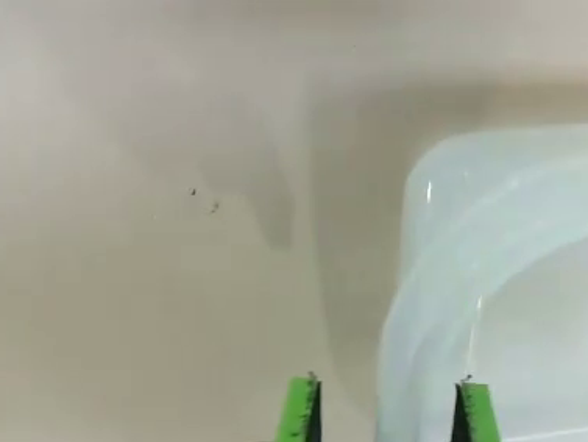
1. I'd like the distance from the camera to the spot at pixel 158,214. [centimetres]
Around 18.4 centimetres
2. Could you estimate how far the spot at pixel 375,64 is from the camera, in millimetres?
Around 164 millimetres
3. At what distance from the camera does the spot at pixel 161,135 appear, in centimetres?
Around 17.3 centimetres
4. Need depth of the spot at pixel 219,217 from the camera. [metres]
Around 0.184 metres
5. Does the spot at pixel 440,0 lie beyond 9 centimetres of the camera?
Yep
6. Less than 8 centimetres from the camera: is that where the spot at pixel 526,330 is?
Nope
